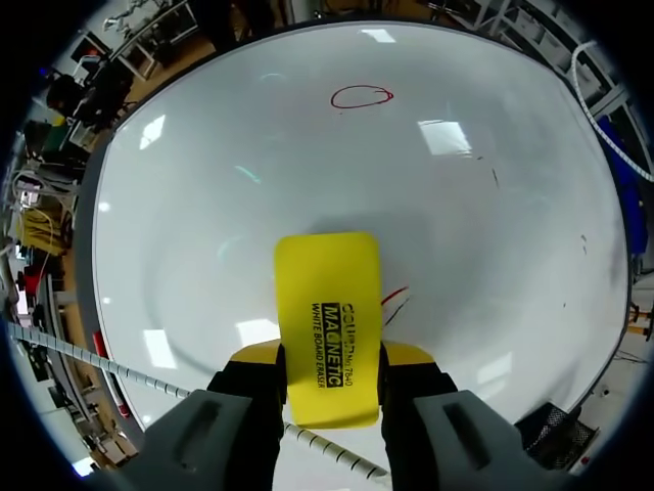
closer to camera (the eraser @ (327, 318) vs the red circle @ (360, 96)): The eraser.
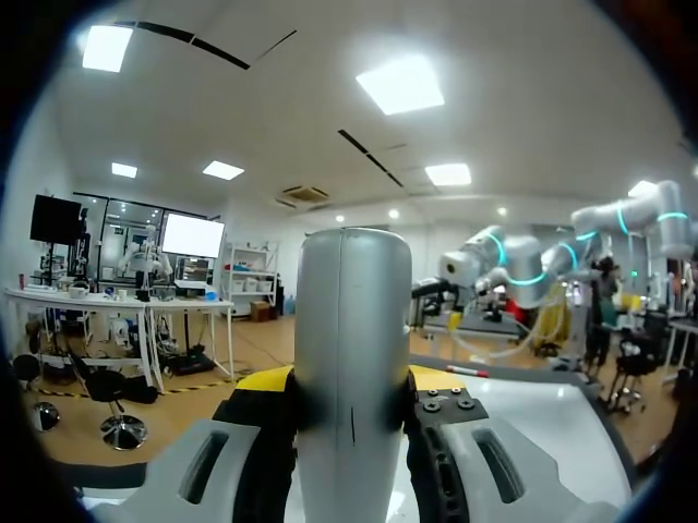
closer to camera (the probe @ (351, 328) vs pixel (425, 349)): The probe @ (351, 328).
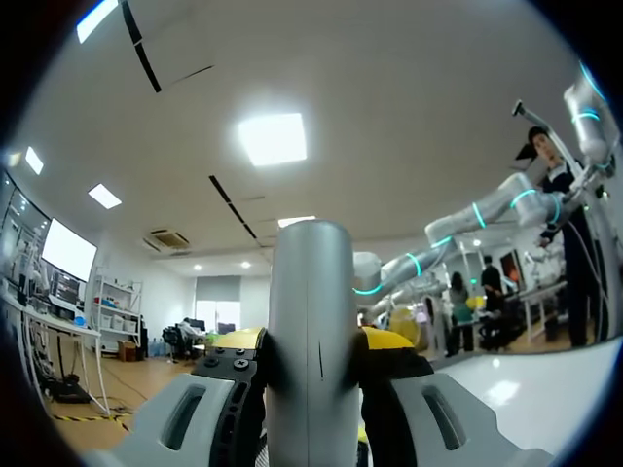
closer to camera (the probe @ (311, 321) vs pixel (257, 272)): The probe @ (311, 321).
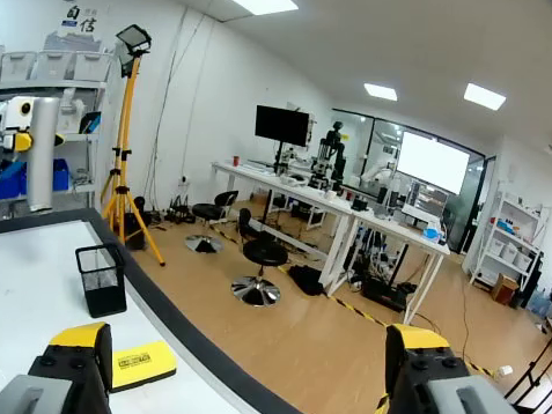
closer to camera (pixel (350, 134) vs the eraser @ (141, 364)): The eraser @ (141, 364).
